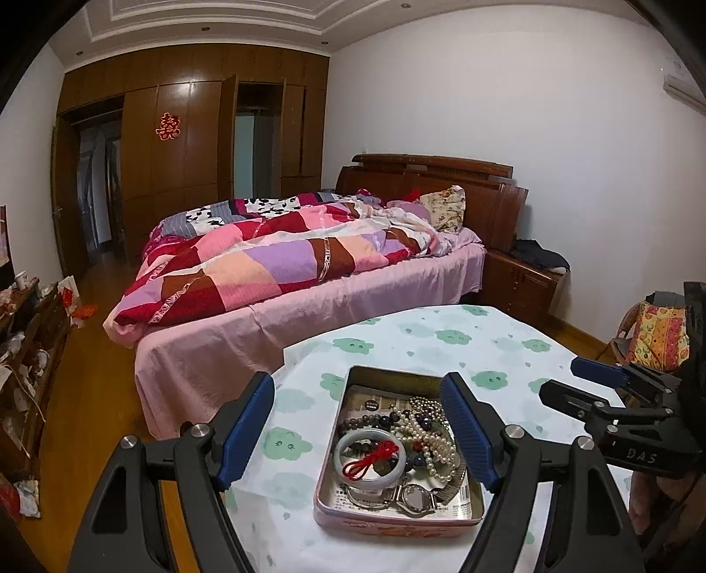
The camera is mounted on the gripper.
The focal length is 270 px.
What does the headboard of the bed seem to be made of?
Dark brown wood
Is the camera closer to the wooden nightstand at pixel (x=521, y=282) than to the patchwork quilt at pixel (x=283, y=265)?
No.
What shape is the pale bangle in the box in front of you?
A round ring
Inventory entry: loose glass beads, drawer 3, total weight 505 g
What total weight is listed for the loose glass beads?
505 g
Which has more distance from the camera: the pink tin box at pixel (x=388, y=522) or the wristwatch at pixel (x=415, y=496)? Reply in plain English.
Between the wristwatch at pixel (x=415, y=496) and the pink tin box at pixel (x=388, y=522), the one lying at greater depth is the wristwatch.
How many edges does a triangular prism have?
A triangular prism has nine edges.
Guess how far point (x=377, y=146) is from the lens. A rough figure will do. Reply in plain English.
Judging by eye, point (x=377, y=146) is 2.6 m from the camera.
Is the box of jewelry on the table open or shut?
The box is open, with the jewelry inside showing.
